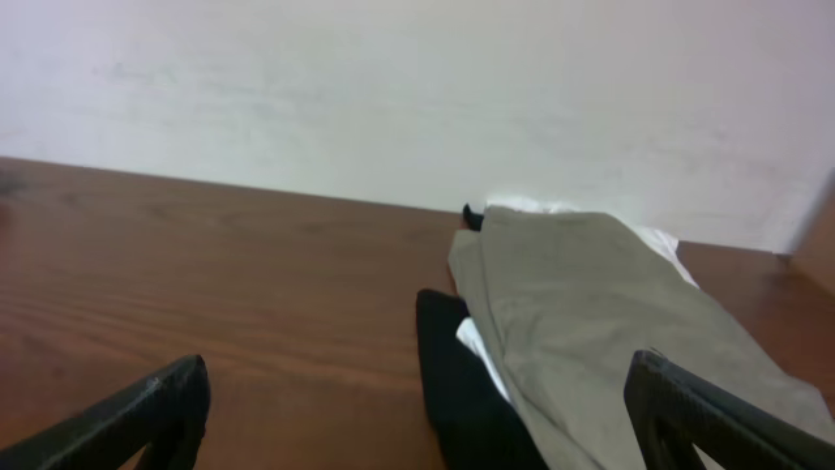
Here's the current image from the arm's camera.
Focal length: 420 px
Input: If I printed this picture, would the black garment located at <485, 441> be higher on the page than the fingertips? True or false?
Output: false
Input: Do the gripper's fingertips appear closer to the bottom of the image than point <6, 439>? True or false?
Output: false
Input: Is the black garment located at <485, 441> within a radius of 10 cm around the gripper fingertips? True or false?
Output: false
